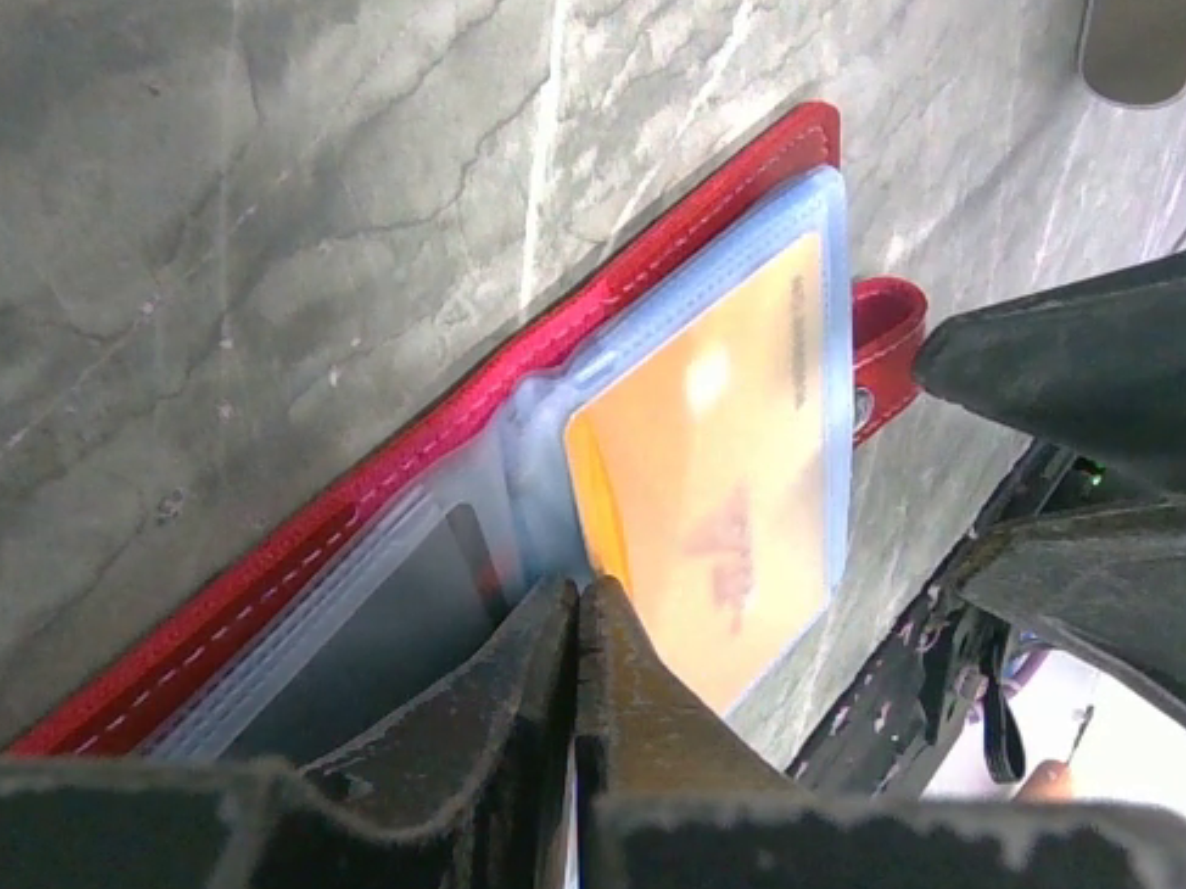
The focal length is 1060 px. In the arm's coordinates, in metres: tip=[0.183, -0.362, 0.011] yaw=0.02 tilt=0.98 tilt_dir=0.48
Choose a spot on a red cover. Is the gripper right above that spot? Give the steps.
Red cover: pixel (125, 705)
Spot straight below the gripper: (543, 576)
Offset right in the picture ~ -0.062 m
Offset up in the picture ~ 0.020 m, after correcting for the viewing angle (in raw pixels, the point is below the landing spot)
Picture right, in the arm's axes = (cos(yaw), sin(yaw)) = (cos(0.02), sin(0.02)) = (1.000, 0.020)
Picture up, in the arm's axes = (-sin(yaw), cos(yaw)) = (-0.020, 1.000)
Move = offset right * picture right + offset up * picture up = -0.062 * (1.000, 0.020) + 0.020 * (-0.020, 1.000) = (-0.062, 0.019) m
Goal = tip + move = (0.183, -0.362) + (-0.062, 0.019) = (0.121, -0.343) m
Length of the move = sqrt((-0.062)**2 + 0.019**2) = 0.065 m
Lined up (within 0.02 m)? 0.065 >= 0.02, so no
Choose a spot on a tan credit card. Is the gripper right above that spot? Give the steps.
Tan credit card: pixel (697, 437)
Spot straight below the gripper: (543, 576)
Offset right in the picture ~ 0.019 m
Offset up in the picture ~ 0.019 m
Picture right, in the arm's axes = (cos(yaw), sin(yaw)) = (cos(0.02), sin(0.02)) = (1.000, 0.020)
Picture up, in the arm's axes = (-sin(yaw), cos(yaw)) = (-0.020, 1.000)
Move = offset right * picture right + offset up * picture up = 0.019 * (1.000, 0.020) + 0.019 * (-0.020, 1.000) = (0.019, 0.019) m
Goal = tip + move = (0.183, -0.362) + (0.019, 0.019) = (0.202, -0.343) m
Length of the move = sqrt(0.019**2 + 0.019**2) = 0.027 m
Lined up (within 0.02 m)? 0.027 >= 0.02, so no
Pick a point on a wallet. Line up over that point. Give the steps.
Wallet: pixel (634, 451)
Spot straight below the gripper: (543, 576)
Offset right in the picture ~ 0.006 m
Offset up in the picture ~ 0.022 m
Picture right, in the arm's axes = (cos(yaw), sin(yaw)) = (cos(0.02), sin(0.02)) = (1.000, 0.020)
Picture up, in the arm's axes = (-sin(yaw), cos(yaw)) = (-0.020, 1.000)
Move = offset right * picture right + offset up * picture up = 0.006 * (1.000, 0.020) + 0.022 * (-0.020, 1.000) = (0.006, 0.022) m
Goal = tip + move = (0.183, -0.362) + (0.006, 0.022) = (0.189, -0.340) m
Length of the move = sqrt(0.006**2 + 0.022**2) = 0.023 m
Lined up before moving (within 0.02 m)? 0.023 >= 0.02, so no
